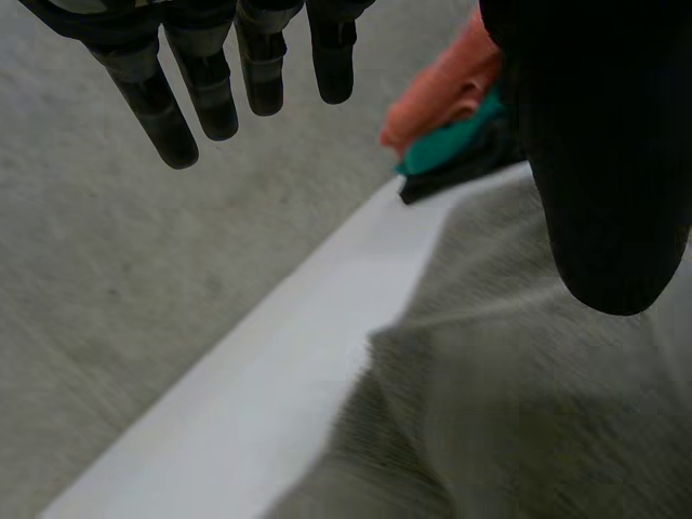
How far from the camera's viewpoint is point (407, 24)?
1065mm

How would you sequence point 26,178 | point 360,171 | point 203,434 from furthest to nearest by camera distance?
point 360,171
point 26,178
point 203,434

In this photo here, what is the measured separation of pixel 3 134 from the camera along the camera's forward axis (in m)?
0.53

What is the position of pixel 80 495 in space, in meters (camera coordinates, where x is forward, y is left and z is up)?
(0.449, 0.285, -0.249)

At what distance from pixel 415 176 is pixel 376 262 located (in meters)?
0.14

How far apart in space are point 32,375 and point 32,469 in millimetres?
107

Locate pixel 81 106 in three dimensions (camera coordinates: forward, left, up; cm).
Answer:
(58.7, 37.0, 21.9)

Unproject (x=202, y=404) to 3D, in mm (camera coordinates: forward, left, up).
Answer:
(445, 152, -149)

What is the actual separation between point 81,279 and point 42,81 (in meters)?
0.27

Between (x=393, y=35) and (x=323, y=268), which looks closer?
(x=323, y=268)

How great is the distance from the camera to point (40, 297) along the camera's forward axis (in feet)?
1.71

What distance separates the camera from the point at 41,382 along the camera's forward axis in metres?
0.51

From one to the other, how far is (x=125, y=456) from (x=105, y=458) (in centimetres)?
6.9

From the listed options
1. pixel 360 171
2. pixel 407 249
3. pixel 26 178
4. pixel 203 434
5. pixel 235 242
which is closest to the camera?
pixel 203 434

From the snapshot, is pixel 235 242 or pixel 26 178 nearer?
pixel 26 178

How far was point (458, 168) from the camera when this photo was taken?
0.51 meters

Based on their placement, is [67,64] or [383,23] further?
[383,23]

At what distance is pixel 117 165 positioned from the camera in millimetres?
601

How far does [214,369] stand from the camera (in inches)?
20.97

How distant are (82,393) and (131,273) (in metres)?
0.16

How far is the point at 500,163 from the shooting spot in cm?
47.5

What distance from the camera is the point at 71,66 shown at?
1.930 feet

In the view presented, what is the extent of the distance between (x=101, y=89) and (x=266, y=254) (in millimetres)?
341
